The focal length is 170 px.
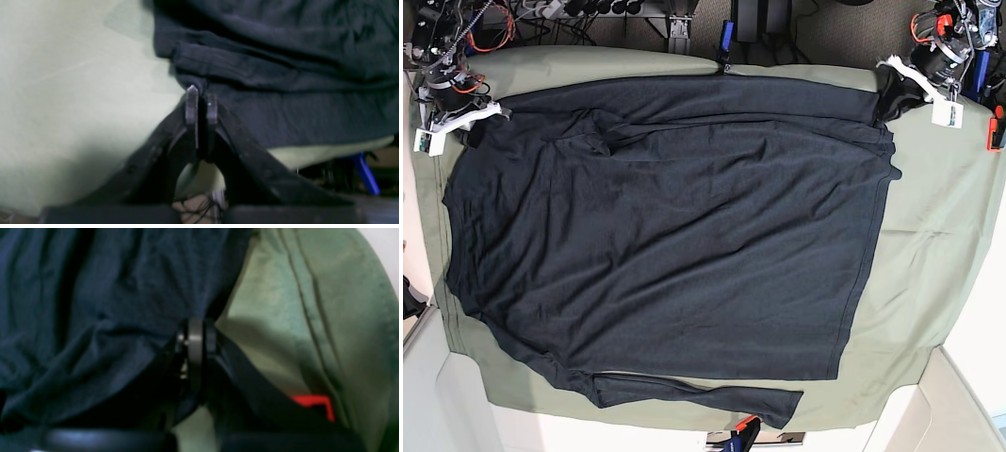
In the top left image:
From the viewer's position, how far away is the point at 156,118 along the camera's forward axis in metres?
0.111
